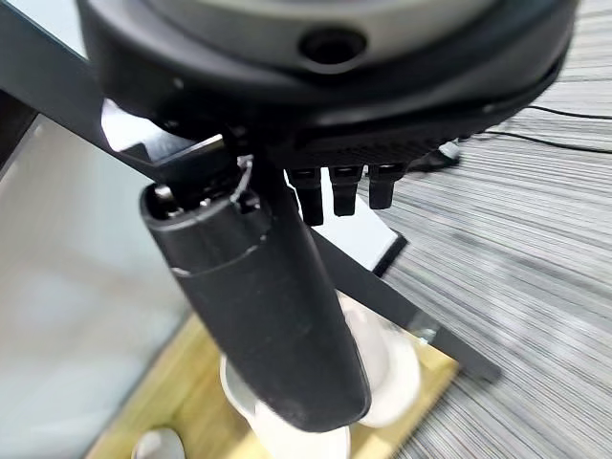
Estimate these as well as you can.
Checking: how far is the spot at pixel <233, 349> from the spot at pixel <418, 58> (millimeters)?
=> roughly 69 mm
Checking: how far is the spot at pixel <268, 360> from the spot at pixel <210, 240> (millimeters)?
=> roughly 36 mm
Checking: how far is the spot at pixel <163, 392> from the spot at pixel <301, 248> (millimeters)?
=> roughly 513 mm
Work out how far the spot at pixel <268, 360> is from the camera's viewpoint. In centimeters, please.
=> roughly 7.2 cm
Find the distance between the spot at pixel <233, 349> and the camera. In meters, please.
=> roughly 0.070 m
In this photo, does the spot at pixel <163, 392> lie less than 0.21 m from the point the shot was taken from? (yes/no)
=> no
